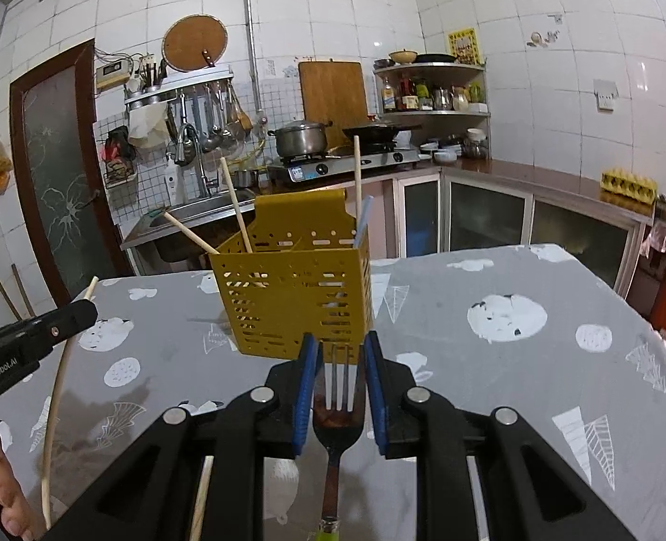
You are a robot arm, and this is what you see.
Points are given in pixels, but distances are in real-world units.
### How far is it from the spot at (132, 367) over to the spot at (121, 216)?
Estimated: 137.3 cm.

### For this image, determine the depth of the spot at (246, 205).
The spot at (246, 205) sits about 103.5 cm away.

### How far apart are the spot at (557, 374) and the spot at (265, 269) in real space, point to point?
Best guess: 31.4 cm.

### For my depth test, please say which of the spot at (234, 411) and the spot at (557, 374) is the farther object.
Probably the spot at (557, 374).

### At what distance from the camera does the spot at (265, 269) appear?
I'd estimate 26.5 cm.

